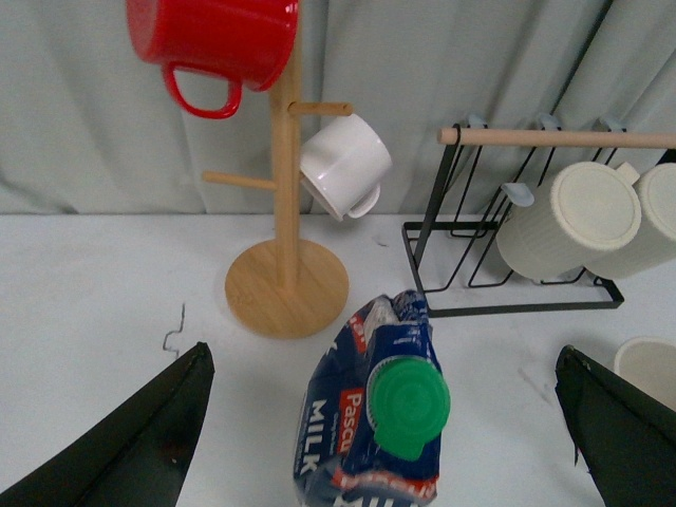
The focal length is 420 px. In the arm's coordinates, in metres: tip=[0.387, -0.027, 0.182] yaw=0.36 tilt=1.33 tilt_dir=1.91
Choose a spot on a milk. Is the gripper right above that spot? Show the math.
Milk: at (364, 424)
Spot straight below the gripper: (336, 479)
Offset right in the picture ≈ 0.008 m
Offset up in the picture ≈ 0.013 m
Picture right, in the arm's axes = (cos(yaw), sin(yaw)) = (cos(0.36), sin(0.36)) = (0.936, 0.352)
Picture up, in the arm's axes = (-sin(yaw), cos(yaw)) = (-0.352, 0.936)
Move = offset right × picture right + offset up × picture up = 0.008 × (0.936, 0.352) + 0.013 × (-0.352, 0.936) = (0.003, 0.015) m
Target = tip + move = (0.387, -0.027) + (0.003, 0.015) = (0.390, -0.012) m
Distance to move = √(0.003² + 0.015²) = 0.015 m
Lined up (within 0.02 m)? 0.015 < 0.02, so yes
